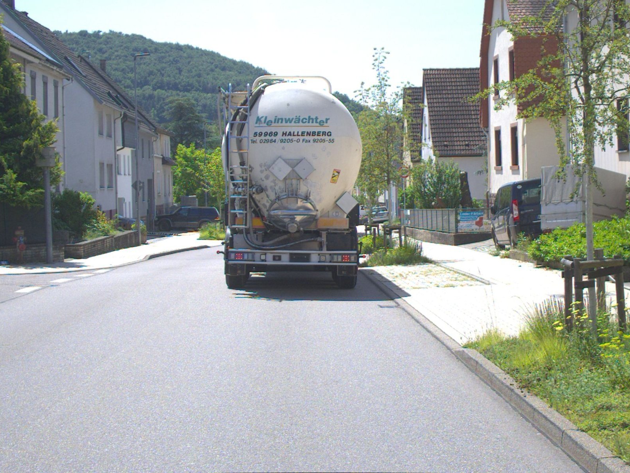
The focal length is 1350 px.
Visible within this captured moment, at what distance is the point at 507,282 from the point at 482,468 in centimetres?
1782

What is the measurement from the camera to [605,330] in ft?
39.3

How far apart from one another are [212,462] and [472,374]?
5.06 m

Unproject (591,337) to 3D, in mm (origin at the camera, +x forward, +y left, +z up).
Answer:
(11582, -2373, -864)

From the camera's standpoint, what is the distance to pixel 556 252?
29304mm

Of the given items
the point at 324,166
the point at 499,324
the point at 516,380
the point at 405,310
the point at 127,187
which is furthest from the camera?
the point at 127,187

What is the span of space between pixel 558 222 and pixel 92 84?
4019cm

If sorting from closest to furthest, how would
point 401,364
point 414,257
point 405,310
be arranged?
point 401,364 → point 405,310 → point 414,257

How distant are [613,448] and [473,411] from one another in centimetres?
240

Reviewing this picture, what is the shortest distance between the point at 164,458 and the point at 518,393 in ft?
11.8

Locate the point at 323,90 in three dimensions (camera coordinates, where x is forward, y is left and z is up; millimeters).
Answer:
(23539, -138, 2521)

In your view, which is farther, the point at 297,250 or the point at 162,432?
the point at 297,250

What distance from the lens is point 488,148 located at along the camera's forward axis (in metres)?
67.5

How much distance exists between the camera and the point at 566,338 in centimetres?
1209

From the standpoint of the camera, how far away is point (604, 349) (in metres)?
11.3

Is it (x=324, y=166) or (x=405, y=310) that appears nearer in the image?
(x=405, y=310)

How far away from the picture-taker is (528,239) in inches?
1327

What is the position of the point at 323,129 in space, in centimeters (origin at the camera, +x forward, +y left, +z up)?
(2325, -14, 182)

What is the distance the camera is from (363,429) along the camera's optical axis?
9.47 meters

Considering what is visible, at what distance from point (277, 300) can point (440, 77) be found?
5804cm

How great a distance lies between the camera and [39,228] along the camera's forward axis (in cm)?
3783

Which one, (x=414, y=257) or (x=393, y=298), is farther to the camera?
(x=414, y=257)

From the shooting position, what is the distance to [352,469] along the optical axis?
8.11m
